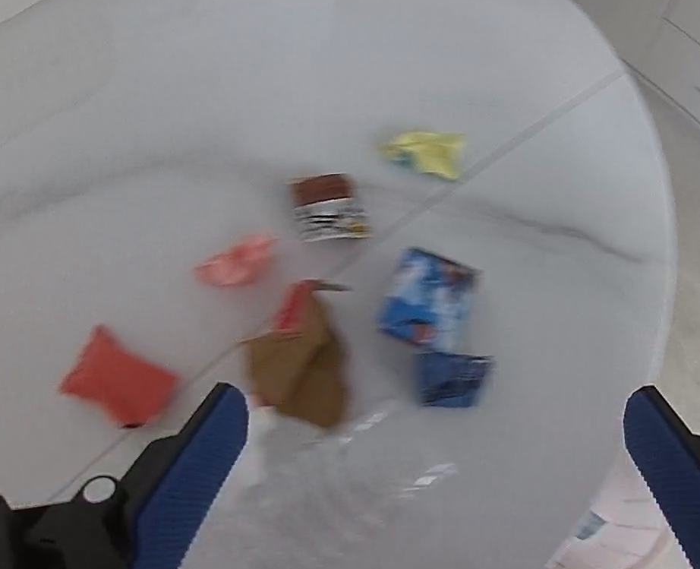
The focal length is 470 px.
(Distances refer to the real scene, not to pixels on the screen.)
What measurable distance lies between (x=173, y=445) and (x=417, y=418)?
21.4 centimetres

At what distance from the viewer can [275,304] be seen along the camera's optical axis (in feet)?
1.028

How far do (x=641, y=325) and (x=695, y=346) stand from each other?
108.4 centimetres

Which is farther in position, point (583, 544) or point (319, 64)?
point (583, 544)

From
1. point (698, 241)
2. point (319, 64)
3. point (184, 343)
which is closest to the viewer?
point (184, 343)

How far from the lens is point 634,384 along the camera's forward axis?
0.289 m

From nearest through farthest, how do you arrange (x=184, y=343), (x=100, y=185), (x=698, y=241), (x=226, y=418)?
(x=226, y=418) < (x=184, y=343) < (x=100, y=185) < (x=698, y=241)

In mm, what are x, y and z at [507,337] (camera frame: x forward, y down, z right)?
(306, 37, 107)

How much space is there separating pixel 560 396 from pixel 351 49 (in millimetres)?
379

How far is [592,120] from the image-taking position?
40.8 centimetres

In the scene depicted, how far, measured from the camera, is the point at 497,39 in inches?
18.08

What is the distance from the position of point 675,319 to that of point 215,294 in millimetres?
1295

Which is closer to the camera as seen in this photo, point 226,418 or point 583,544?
point 226,418

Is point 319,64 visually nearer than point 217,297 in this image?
No

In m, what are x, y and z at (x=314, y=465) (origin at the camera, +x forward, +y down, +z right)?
(0.267, 0.108, -0.024)

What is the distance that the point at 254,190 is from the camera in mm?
354

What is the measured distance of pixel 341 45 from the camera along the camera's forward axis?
0.439m

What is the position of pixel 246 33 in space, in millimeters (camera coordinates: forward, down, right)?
(447, -267, -123)

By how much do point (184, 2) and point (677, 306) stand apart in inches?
55.30

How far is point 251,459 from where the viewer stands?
26.7 cm

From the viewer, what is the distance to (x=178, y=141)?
1.231 ft

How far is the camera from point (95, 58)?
0.433 metres

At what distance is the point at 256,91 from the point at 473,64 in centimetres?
22.2
